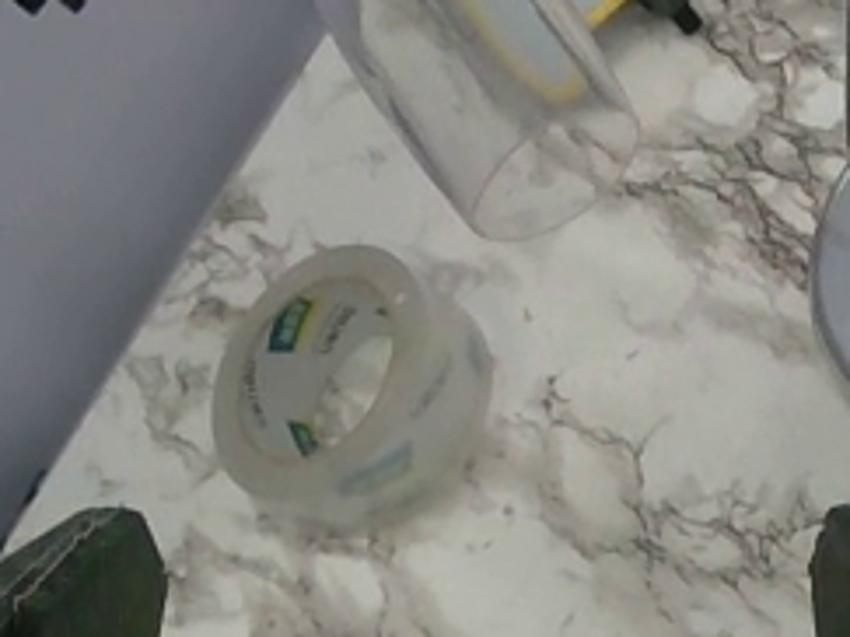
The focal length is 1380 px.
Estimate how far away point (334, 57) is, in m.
0.69
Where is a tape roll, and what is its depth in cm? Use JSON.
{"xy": [323, 470], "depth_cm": 52.3}
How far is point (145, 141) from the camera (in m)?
0.71
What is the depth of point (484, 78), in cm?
32.7
